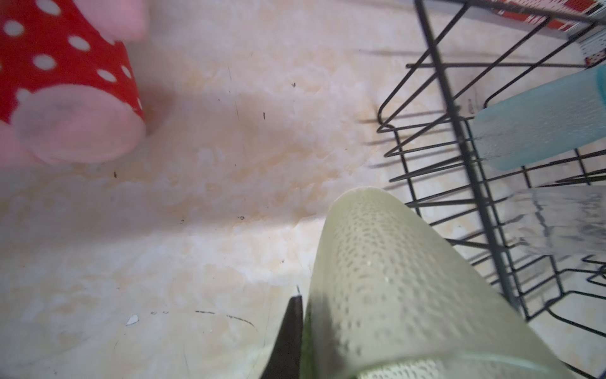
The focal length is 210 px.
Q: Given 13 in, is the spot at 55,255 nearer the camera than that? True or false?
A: True
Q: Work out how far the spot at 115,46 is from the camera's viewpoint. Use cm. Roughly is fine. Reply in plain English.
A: From where the picture was taken, the spot at 115,46 is about 14 cm away.
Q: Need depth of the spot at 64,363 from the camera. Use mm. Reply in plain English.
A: Seen from the camera, the spot at 64,363 lies at a depth of 140 mm.
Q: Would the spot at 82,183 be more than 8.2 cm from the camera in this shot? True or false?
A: True
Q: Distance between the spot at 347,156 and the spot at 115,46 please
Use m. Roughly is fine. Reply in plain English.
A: The actual distance between the spot at 347,156 and the spot at 115,46 is close to 0.20 m.
